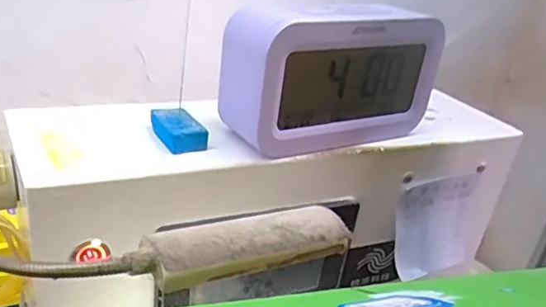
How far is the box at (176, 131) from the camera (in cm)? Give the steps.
Opposite edges: (152, 130), (208, 130)
Real size ≈ 3.3 cm
Size in pixels = 208 - 152 = 56 px
Focal length ≈ 550 px
Depth = focal length · real size / size in pixels = 550 · 3.3 / 56 = 32.4 cm
